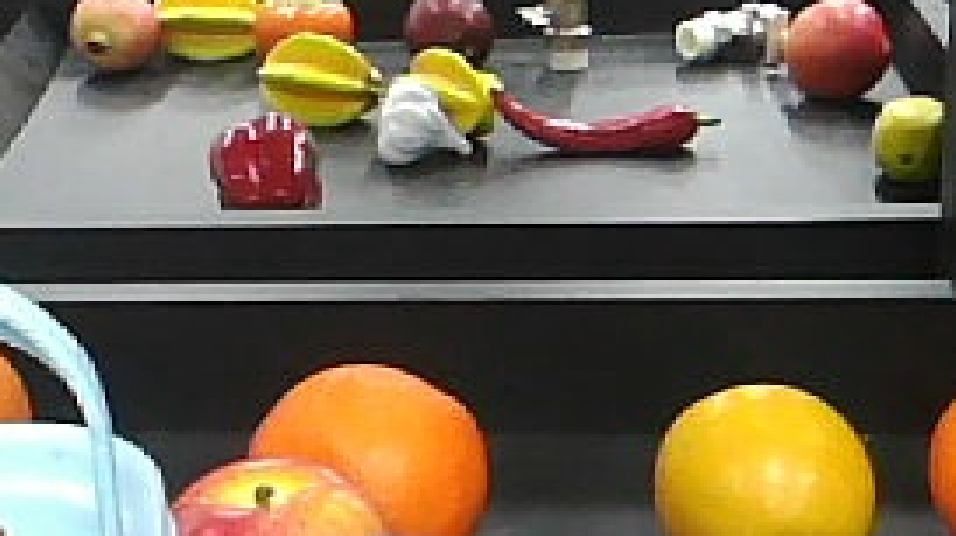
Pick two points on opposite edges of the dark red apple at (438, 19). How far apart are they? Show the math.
Physical span ≈ 7.6 cm
Endpoints: (406, 14), (496, 30)
Apparent span = √((496 - 406)² + (30 - 14)²) = 91 px
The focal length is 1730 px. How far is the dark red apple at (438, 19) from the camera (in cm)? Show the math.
Distance = focal length × physical span / apparent span = 1730 × 7.6 / 91 = 144.5 cm
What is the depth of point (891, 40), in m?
1.413
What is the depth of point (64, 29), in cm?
160.0
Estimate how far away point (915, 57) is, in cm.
132.1
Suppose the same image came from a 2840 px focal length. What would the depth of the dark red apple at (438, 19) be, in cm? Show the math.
Distance = focal length × physical span / apparent span = 2840 × 7.6 / 91 = 237.2 cm
